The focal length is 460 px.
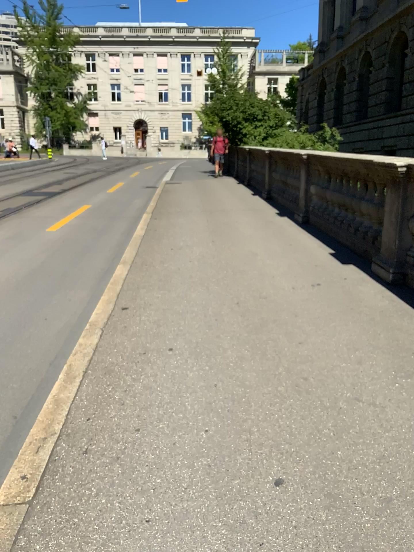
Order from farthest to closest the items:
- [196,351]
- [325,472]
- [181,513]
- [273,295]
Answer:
[273,295] → [196,351] → [325,472] → [181,513]

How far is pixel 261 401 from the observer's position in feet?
8.03

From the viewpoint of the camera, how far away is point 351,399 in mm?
2416

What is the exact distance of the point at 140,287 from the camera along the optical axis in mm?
4316

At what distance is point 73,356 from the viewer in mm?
2986

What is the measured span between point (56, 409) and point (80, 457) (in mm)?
445

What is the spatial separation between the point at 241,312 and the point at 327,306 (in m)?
0.71

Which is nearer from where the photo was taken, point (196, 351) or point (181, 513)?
point (181, 513)

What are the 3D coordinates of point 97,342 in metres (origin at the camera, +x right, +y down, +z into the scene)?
(-0.77, 0.47, 3.20)

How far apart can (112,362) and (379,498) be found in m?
1.73

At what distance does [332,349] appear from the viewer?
299 centimetres

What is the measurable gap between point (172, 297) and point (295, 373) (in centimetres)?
158

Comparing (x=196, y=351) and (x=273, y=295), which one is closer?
(x=196, y=351)

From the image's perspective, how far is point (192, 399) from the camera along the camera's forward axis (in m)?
2.49

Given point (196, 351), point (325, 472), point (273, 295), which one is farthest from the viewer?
point (273, 295)

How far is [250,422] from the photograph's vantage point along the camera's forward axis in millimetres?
2268

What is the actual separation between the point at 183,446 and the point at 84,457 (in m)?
0.44

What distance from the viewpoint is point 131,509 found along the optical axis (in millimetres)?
1753

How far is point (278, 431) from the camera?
7.19 ft

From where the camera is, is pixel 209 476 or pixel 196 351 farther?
pixel 196 351

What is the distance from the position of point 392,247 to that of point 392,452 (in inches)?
106

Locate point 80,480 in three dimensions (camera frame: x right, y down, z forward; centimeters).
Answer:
(-53, 85, 191)

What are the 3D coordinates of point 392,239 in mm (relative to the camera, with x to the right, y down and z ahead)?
(1735, -329, 4355)
